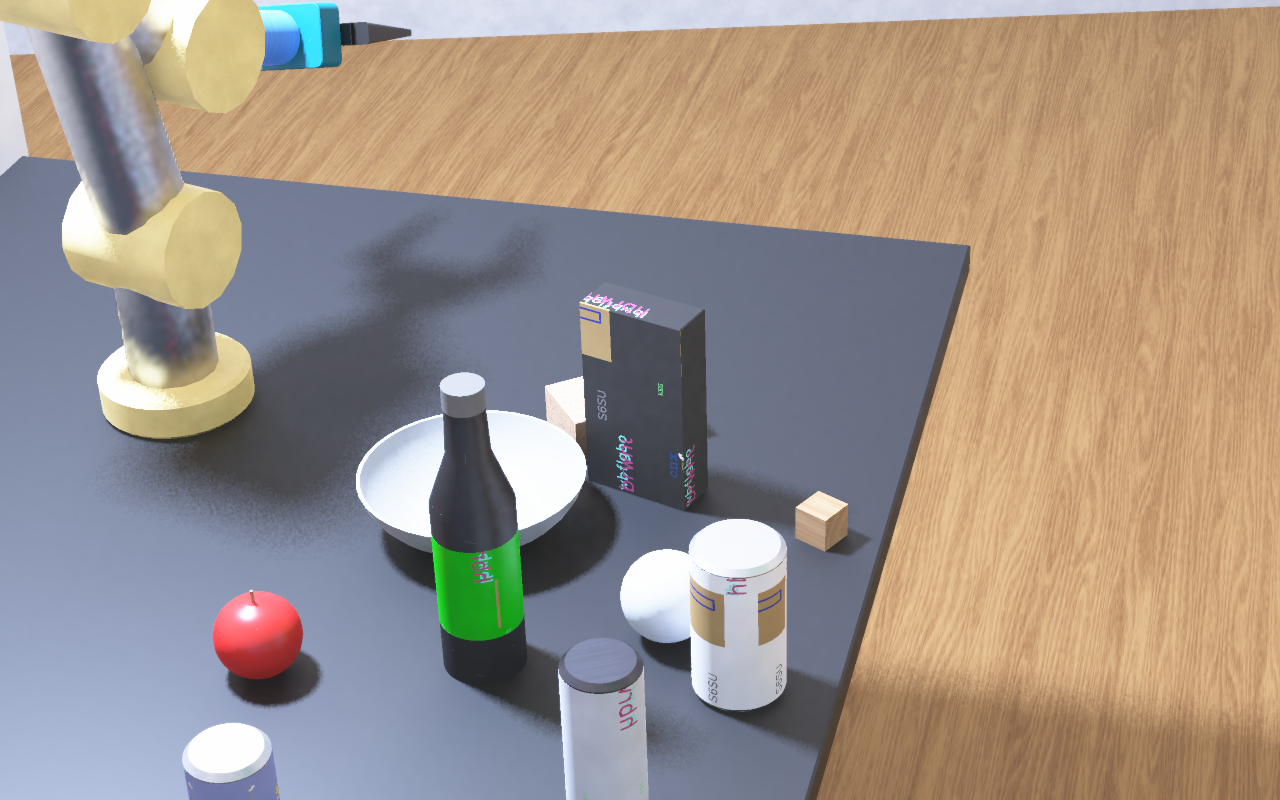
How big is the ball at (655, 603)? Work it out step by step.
Real span ≈ 6.3 cm
Endpoints: (654, 551), (656, 641)
Span in the image = √((656 − 654)² + (641 − 551)²) = 90 px
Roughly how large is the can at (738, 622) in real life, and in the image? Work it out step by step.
Real span ≈ 13.3 cm
Endpoints: (738, 519), (738, 711)
Span in the image = 711 − 519 = 192 px
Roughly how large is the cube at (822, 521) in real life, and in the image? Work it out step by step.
Real span ≈ 4.4 cm
Endpoints: (796, 509), (847, 532)
Span in the image = √((847 − 796)² + (532 − 509)²) = 56 px
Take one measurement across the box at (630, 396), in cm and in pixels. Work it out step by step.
Real span ≈ 9.8 cm
Endpoints: (584, 398), (705, 394)
Span in the image = √((705 − 584)² + (398 − 394)²) = 121 px
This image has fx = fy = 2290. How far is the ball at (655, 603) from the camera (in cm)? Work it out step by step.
Distance from the camera = focal length × real span / span in the image = 2290 × 6.3 / 90 = 160.3 cm
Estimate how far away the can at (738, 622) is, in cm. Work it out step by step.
Distance from the camera = focal length × real span / span in the image = 2290 × 13.3 / 192 = 158.6 cm
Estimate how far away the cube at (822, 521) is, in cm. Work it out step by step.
Distance from the camera = focal length × real span / span in the image = 2290 × 4.4 / 56 = 179.9 cm
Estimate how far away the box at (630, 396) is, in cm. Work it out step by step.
Distance from the camera = focal length × real span / span in the image = 2290 × 9.8 / 121 = 185.5 cm
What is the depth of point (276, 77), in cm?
426.1
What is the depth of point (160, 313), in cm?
186.3
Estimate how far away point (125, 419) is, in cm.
189.6
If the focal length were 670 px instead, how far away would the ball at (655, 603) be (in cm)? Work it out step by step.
Distance from the camera = focal length × real span / span in the image = 670 × 6.3 / 90 = 46.9 cm
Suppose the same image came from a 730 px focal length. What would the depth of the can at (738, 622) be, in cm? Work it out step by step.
Distance from the camera = focal length × real span / span in the image = 730 × 13.3 / 192 = 50.6 cm
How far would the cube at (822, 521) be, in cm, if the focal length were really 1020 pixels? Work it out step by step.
Distance from the camera = focal length × real span / span in the image = 1020 × 4.4 / 56 = 80.1 cm
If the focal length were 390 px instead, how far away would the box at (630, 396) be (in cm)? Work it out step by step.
Distance from the camera = focal length × real span / span in the image = 390 × 9.8 / 121 = 31.6 cm
